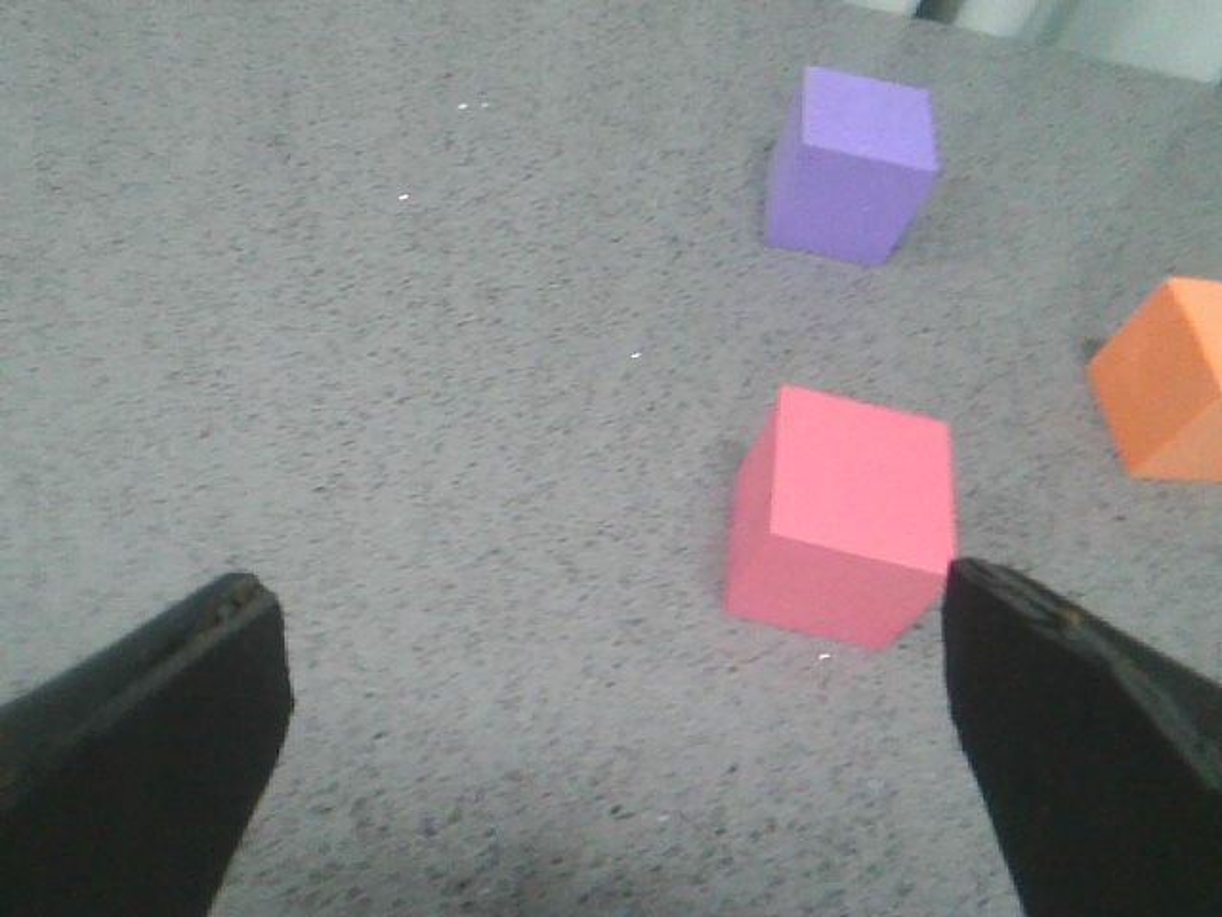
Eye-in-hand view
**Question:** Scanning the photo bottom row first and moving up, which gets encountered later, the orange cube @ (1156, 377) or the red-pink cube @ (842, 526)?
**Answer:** the orange cube

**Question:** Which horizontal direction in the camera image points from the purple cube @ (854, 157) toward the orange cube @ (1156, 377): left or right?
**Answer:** right

